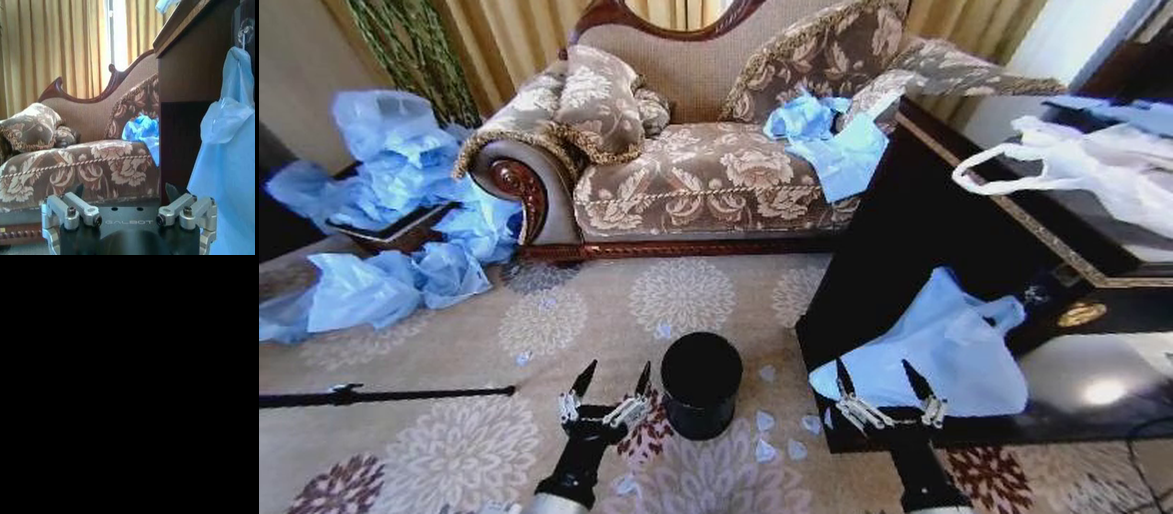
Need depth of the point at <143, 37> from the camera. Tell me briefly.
About 243cm.
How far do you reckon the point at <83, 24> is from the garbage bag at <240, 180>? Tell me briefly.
approx 247cm
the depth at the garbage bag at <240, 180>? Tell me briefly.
Estimated at 23cm.
